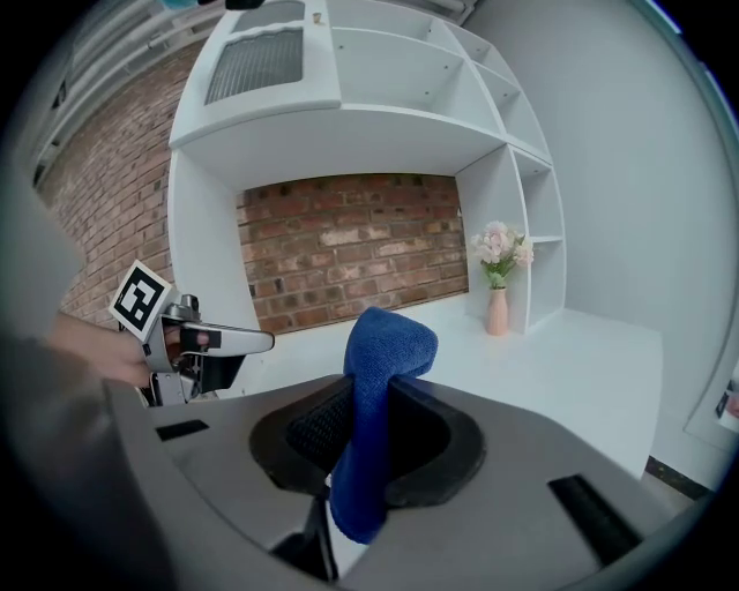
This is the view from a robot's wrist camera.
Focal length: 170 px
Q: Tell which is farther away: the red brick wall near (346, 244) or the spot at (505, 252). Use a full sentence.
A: Of the pair the red brick wall near (346, 244) and the spot at (505, 252), the one farther out is the red brick wall near (346, 244).
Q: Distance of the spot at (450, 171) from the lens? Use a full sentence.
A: The estimated depth of the spot at (450, 171) from the camera is 48.4 cm.
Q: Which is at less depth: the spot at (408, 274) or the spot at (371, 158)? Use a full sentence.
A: Looking at the spot at (408, 274) and the spot at (371, 158), the camera sits closer to the spot at (371, 158).
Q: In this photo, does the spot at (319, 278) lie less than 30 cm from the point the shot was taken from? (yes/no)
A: no
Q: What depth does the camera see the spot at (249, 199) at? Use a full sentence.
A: Seen from the camera, the spot at (249, 199) lies at a depth of 45.3 cm.
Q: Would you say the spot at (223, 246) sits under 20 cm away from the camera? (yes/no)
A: no
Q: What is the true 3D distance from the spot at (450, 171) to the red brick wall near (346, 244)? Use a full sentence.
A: The estimated distance from the red brick wall near (346, 244) to the spot at (450, 171) is 42.4 cm.
